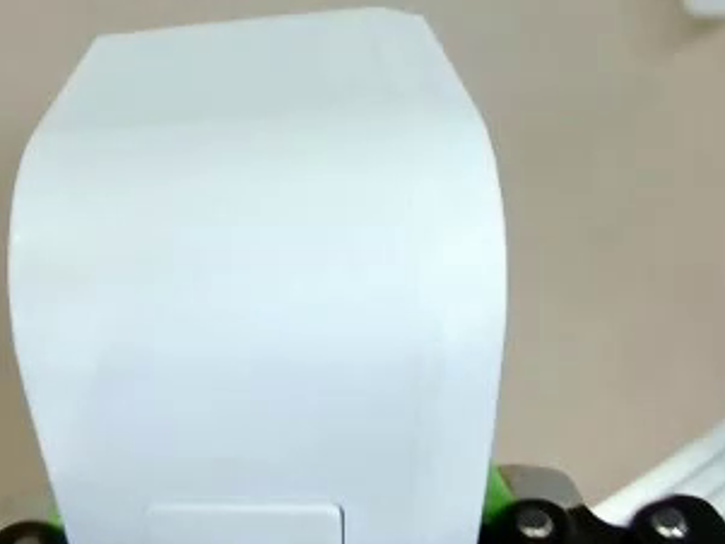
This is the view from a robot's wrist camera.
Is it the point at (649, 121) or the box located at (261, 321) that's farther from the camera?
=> point at (649, 121)
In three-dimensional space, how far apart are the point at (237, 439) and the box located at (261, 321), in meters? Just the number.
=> 0.014
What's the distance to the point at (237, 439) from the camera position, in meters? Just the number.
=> 0.082
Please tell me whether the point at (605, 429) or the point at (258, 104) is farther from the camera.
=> point at (605, 429)
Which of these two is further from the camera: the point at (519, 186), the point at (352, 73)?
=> point at (519, 186)
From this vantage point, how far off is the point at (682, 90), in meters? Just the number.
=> 0.413
